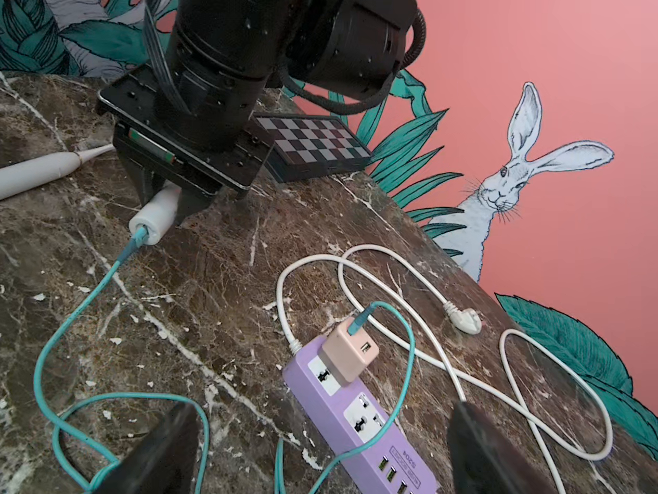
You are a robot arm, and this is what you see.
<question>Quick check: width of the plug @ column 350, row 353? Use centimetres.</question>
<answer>4.8 cm.</answer>
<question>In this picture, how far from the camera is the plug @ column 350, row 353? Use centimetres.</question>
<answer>30.4 cm.</answer>
